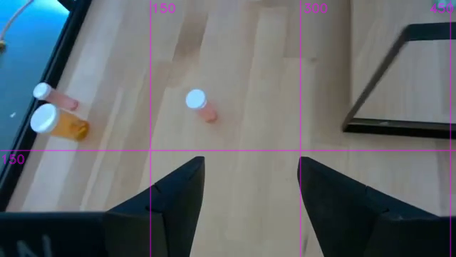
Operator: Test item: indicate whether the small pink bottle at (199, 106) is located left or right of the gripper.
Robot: left
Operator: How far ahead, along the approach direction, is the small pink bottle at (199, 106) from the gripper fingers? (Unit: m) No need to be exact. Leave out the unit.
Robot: 0.19
